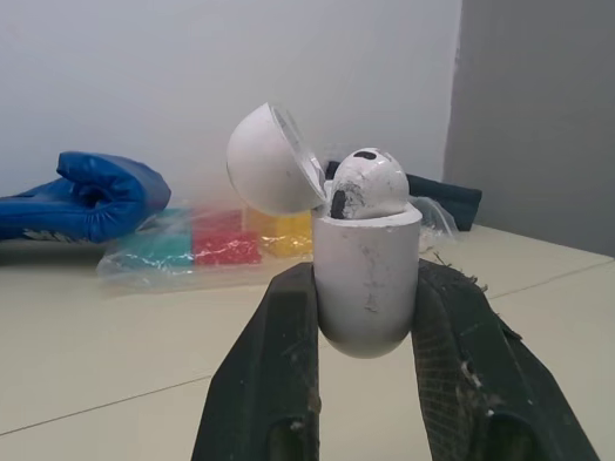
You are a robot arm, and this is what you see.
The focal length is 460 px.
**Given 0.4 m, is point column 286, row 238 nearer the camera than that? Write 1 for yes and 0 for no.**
0

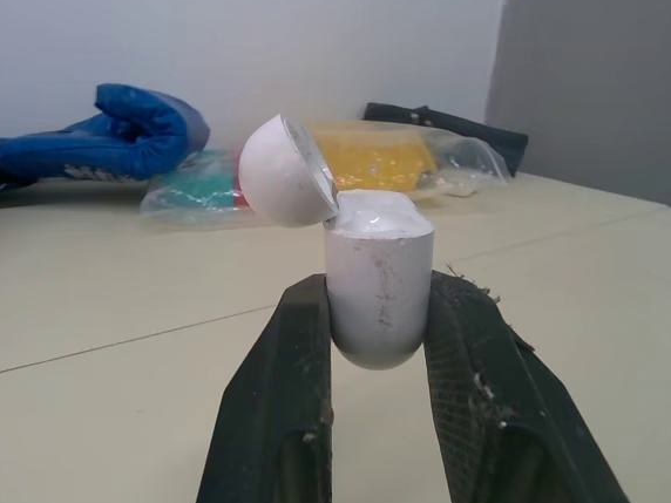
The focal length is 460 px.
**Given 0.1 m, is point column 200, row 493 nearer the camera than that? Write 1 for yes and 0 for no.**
1

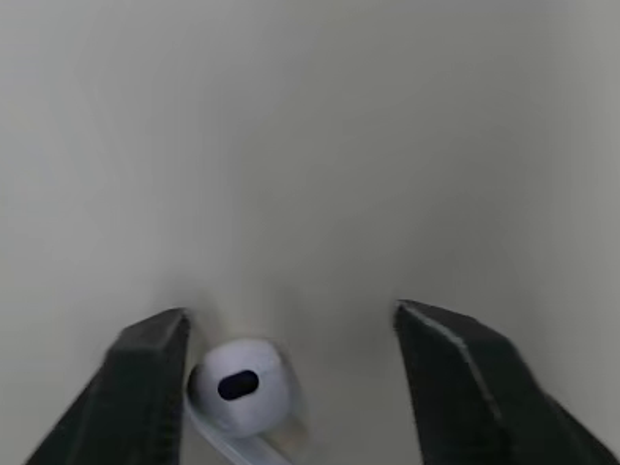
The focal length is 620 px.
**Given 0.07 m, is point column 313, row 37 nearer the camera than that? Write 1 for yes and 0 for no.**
0

